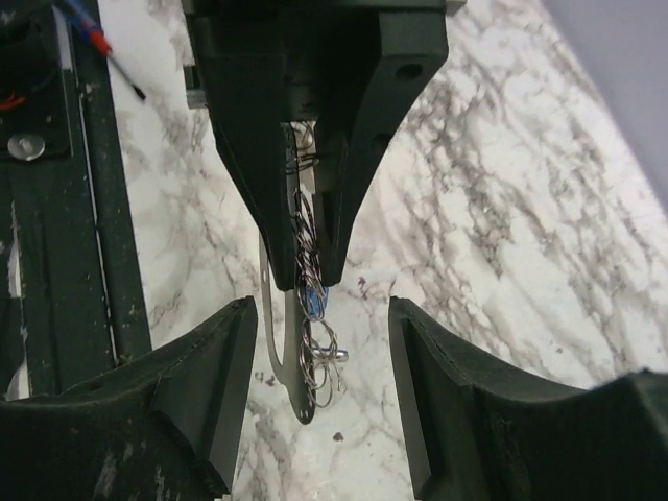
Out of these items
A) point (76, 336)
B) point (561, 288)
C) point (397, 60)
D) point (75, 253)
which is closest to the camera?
point (397, 60)

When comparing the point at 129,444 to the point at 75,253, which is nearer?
the point at 129,444

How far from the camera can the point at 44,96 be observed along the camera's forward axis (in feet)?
1.335

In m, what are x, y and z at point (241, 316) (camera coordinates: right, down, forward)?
(-0.029, 0.019, 0.125)

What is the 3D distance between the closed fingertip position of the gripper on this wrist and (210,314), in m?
0.258

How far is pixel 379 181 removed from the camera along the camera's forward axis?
1.583 ft

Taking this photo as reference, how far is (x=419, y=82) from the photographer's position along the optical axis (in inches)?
4.72

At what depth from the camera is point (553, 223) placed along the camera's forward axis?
0.531 metres

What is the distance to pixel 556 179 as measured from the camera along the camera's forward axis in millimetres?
563

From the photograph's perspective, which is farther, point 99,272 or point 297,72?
point 99,272

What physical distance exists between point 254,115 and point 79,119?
0.394 metres

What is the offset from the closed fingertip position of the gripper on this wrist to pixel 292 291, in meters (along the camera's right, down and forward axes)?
(-0.015, -0.002, 0.042)

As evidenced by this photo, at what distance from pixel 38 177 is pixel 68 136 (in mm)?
52

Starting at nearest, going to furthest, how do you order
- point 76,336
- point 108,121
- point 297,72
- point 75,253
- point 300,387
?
point 297,72 < point 300,387 < point 76,336 < point 75,253 < point 108,121

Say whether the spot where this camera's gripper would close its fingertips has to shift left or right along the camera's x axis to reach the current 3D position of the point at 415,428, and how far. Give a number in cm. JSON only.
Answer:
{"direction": "right", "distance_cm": 2.6}

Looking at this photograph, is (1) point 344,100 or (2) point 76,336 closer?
(1) point 344,100

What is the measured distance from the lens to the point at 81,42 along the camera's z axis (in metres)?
0.450

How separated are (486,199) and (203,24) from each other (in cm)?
47.4

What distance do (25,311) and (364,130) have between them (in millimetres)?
350

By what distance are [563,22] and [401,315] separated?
0.808 m

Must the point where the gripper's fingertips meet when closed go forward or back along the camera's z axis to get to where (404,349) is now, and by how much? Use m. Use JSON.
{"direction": "back", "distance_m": 0.032}

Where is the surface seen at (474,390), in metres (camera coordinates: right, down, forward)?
(0.022, 0.022, 0.064)

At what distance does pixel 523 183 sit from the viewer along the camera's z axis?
54.2cm

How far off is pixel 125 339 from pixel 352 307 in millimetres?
211

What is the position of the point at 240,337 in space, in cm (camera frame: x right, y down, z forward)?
(-3.0, 2.6, 12.5)

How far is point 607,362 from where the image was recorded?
476 mm

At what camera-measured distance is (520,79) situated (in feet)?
2.032
